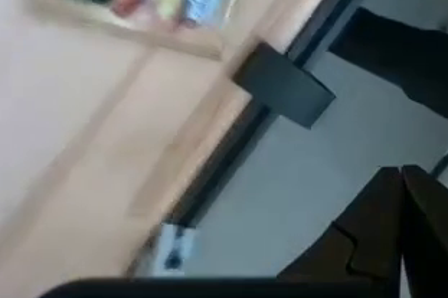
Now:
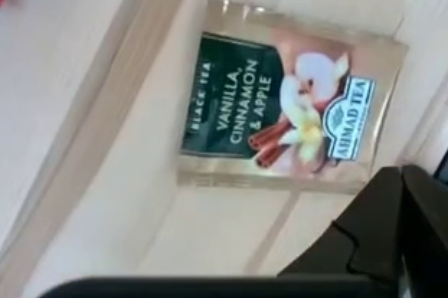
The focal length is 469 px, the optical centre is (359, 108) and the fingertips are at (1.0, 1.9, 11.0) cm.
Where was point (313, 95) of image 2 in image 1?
out of view
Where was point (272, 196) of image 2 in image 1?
[128, 48]
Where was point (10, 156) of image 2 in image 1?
out of view
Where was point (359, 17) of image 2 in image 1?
out of view
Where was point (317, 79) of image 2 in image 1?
out of view
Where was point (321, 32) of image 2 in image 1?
out of view
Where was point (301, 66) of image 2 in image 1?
out of view
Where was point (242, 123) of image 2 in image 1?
out of view
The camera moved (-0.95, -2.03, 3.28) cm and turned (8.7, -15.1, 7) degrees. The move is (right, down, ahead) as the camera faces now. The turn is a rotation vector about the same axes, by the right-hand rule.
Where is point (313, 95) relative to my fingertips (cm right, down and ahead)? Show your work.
In image 1: out of view, so can't triangulate
Estimated depth ≈ 17.7 cm
Right of the camera = (x - centre x) · depth / focal length = (313 - 359) · 17.7 / 469 = -1.7 cm
Down from the camera = (y - centre y) · depth / focal length = (95 - 108) · 17.7 / 469 = -0.5 cm
Offset = (right, down, depth) - fingertips = (-1.7, -0.5, 17.7) - (1.0, 1.9, 11.0) = (-2.7, -2.4, 6.7) cm
Between the fingers? no
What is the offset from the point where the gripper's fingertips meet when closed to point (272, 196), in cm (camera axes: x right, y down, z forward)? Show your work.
In image 1: (128, 48)
Lens distortion: small
Without the rotation = (128, 48) rotated by (-8.7, 15.1, -7) degrees = (266, 141)
Disparity in y = 141 - 196 = -55 px
Pixels from centre = 141 - 108 = 33 px
Depth = (focal length · move down - pixels from centre · move ahead) / disparity = (469 · (-2.03) - 33 · 3.28) / (-55) = (-952.07 - 108.24) / (-55) = -1060.31 / (-55) = 19.3 cm
Right of the camera = (x - centre x) · depth / focal length = (272 - 359) · 19.3 / 469 = -3.6 cm
Down from the camera = (y - centre y) · depth / focal length = (196 - 108) · 19.3 / 469 = 3.6 cm
Offset = (right, down, depth) - fingertips = (-3.6, 3.6, 19.3) - (1.0, 1.9, 11.0) = (-4.6, 1.7, 8.3) cm
Between the fingers? no
